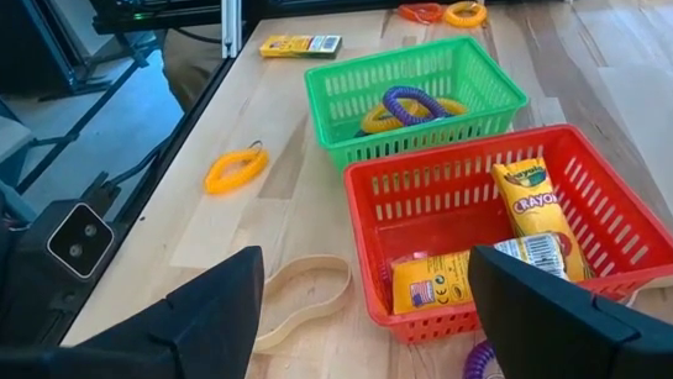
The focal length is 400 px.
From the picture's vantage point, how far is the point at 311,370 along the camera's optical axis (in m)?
0.231

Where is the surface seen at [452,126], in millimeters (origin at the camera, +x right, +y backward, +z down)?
(82, -283, -44)

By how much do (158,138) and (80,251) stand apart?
1753mm

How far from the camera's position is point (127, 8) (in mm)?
630

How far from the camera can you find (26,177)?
184.9 centimetres

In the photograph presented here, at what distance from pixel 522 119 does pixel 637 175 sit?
3.89 inches

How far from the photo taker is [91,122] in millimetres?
2109

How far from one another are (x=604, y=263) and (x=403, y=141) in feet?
0.474

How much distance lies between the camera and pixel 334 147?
0.910 feet

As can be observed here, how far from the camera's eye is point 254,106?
431 millimetres

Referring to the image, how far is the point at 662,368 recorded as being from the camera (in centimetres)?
5.2

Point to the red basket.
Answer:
[514, 236]

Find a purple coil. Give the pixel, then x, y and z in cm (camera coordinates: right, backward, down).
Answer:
[484, 377], at (7.9, -21.2, 10.0)

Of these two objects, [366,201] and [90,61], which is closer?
[366,201]

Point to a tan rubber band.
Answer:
(298, 293)

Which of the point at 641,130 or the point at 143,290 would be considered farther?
the point at 641,130

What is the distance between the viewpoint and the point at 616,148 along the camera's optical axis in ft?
1.029

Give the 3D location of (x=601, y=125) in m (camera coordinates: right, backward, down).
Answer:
(0.223, -0.334, -0.054)

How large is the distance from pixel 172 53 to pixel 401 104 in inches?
34.46

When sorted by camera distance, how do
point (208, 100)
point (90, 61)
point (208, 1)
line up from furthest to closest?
1. point (90, 61)
2. point (208, 1)
3. point (208, 100)
